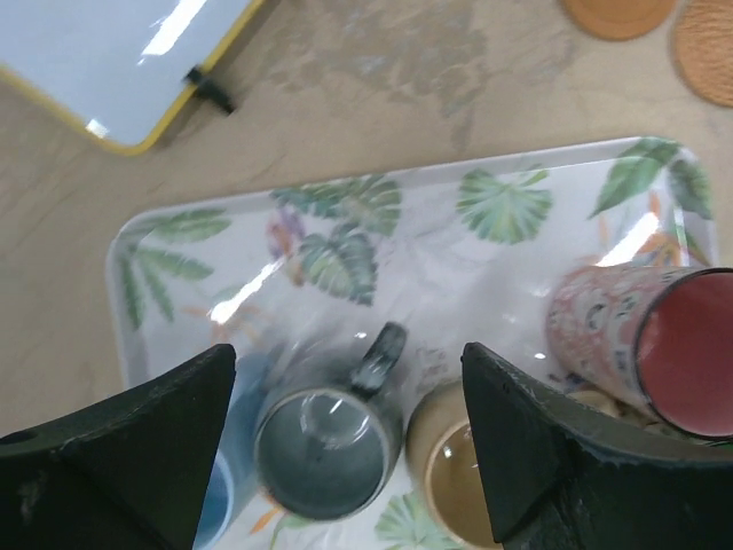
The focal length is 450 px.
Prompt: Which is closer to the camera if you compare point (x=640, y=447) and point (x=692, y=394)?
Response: Point (x=640, y=447) is nearer.

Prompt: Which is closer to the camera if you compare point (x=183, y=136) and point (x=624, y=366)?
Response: Point (x=624, y=366) is nearer.

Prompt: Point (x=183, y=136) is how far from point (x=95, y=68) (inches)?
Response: Around 2.8 inches, point to point.

